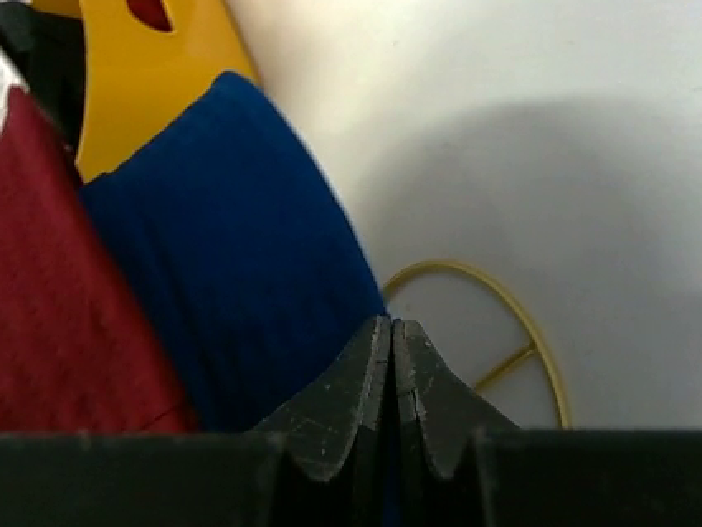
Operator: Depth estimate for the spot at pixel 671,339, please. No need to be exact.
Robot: ~0.21 metres.
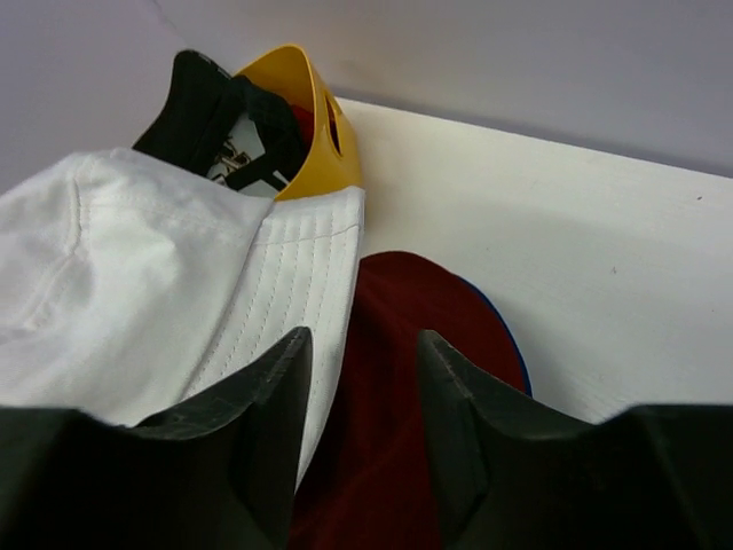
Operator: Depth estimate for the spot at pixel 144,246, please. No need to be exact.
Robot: ~0.20 metres.
